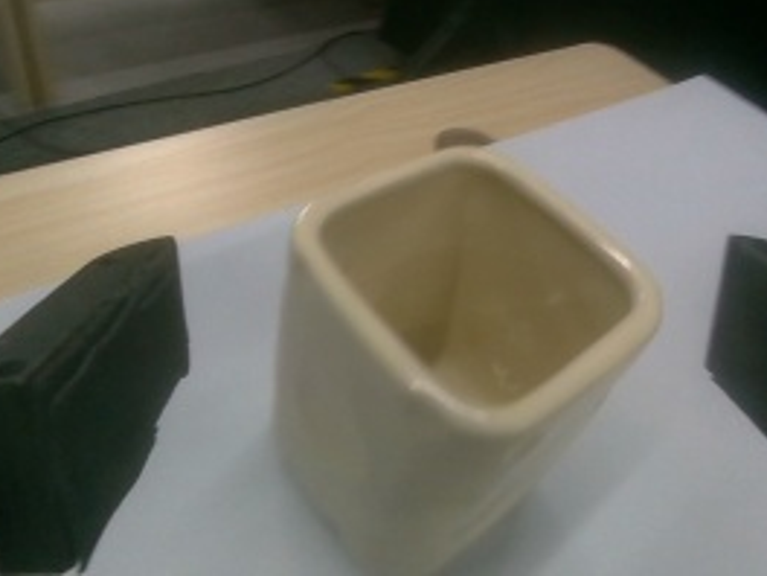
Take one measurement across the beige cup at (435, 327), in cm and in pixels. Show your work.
Actual size: about 12.4 cm
Opposite edges: (301, 485), (550, 193)
Size in the image = sqrt((550 - 301)^2 + (485 - 193)^2) = 384 px
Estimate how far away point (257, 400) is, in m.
0.242
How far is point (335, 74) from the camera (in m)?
1.732
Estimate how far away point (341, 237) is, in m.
0.176
